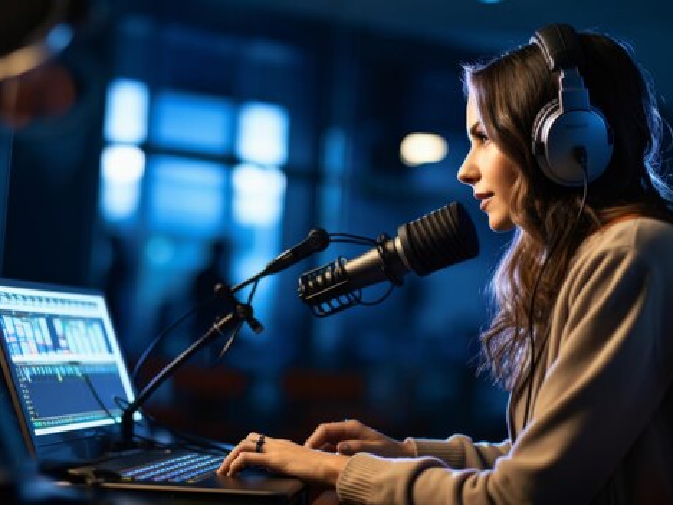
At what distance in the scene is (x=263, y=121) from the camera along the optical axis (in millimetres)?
6319

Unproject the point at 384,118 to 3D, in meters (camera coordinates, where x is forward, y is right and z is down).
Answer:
(6.34, 0.37, -1.04)

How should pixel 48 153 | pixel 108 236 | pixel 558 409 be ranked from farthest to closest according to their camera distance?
pixel 108 236 > pixel 48 153 > pixel 558 409

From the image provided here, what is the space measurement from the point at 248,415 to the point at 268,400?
0.99 ft

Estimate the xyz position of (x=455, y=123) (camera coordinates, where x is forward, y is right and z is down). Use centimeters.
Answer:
(652, 95, -103)

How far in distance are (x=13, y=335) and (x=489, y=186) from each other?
770 millimetres

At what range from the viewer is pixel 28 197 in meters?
2.41

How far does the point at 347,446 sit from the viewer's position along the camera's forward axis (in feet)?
4.26

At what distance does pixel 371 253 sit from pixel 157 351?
331 cm

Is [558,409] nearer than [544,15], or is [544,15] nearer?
[558,409]

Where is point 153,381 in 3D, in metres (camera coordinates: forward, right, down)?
(1.38, -0.31, 0.22)

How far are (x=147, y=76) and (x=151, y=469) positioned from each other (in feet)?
17.2

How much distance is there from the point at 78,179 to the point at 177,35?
344 cm

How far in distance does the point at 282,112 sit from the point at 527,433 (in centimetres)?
555

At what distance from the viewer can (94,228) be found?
366 centimetres

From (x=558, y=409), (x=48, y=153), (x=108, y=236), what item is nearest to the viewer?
(x=558, y=409)

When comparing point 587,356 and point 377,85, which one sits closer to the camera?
point 587,356

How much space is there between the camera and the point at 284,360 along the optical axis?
19.8 ft

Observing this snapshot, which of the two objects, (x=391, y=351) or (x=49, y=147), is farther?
(x=391, y=351)

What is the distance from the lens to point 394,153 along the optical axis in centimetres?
631

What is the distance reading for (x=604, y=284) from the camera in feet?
3.37

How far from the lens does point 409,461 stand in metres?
1.08

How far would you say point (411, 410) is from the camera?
237 inches
